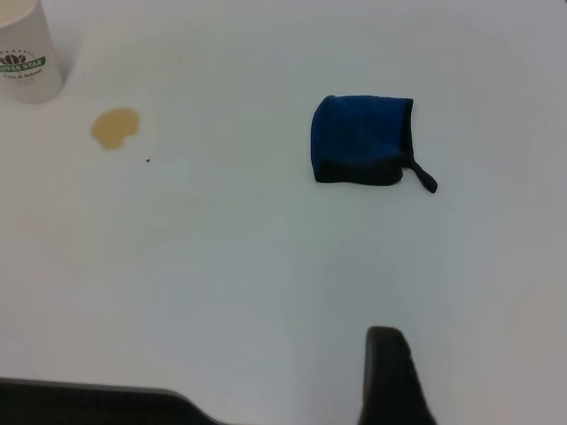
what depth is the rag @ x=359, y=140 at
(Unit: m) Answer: about 0.608 metres
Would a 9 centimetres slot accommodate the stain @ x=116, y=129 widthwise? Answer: yes
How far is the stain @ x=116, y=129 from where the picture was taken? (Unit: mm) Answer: about 623 millimetres
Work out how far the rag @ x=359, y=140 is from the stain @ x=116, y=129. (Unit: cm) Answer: about 27.8 centimetres
